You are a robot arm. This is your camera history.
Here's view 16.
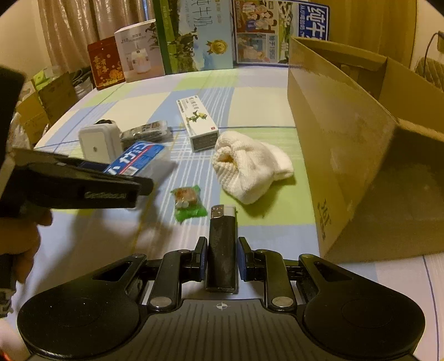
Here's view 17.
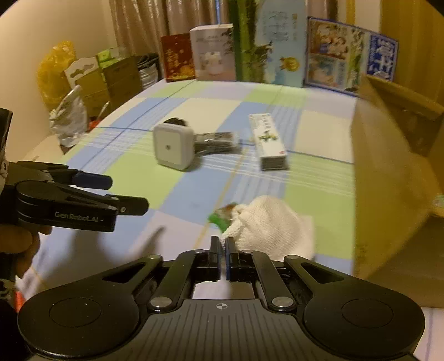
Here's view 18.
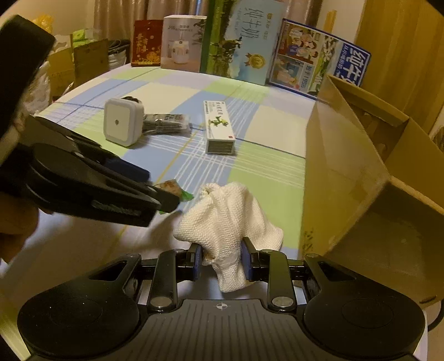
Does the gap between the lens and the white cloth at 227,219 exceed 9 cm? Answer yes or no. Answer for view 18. yes
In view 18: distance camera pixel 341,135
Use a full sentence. Pixel 341,135 sits 15.7 cm from the camera.
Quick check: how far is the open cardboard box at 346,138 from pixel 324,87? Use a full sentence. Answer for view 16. From the open cardboard box at 346,138 to pixel 324,87 it is 6.1 cm.
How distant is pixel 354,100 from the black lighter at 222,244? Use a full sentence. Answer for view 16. Pixel 354,100 lies at a distance from the black lighter at 222,244 of about 12.2 cm.
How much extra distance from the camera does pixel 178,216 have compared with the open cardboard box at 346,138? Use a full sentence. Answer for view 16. Subtracting the depth of the open cardboard box at 346,138 from that of pixel 178,216 gives 8.3 cm.
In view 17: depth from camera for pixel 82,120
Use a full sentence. From where the picture was taken, pixel 82,120 is about 95.3 cm away.
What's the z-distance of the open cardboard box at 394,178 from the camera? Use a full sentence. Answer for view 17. The estimated depth of the open cardboard box at 394,178 from the camera is 12.1 cm.
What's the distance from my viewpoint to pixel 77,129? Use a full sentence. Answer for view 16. The depth of pixel 77,129 is 37.1 cm.
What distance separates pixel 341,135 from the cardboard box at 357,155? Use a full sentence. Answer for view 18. The cardboard box at 357,155 lies at a distance from pixel 341,135 of about 5.1 cm.
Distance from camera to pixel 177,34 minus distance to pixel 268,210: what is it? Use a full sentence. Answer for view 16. Depth-wise, pixel 177,34 exceeds pixel 268,210 by 24.2 cm.
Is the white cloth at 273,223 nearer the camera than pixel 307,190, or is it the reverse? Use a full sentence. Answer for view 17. For the white cloth at 273,223 versus pixel 307,190, closer to the camera is the white cloth at 273,223.
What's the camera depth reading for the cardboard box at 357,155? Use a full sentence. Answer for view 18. Seen from the camera, the cardboard box at 357,155 lies at a depth of 11.6 cm.
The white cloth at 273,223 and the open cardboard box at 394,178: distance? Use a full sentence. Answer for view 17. The direct distance between the white cloth at 273,223 and the open cardboard box at 394,178 works out to 10.8 cm.
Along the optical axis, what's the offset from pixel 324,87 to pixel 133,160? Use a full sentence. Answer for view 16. Behind pixel 324,87, at a greater camera distance, sits pixel 133,160, by 7.6 cm.
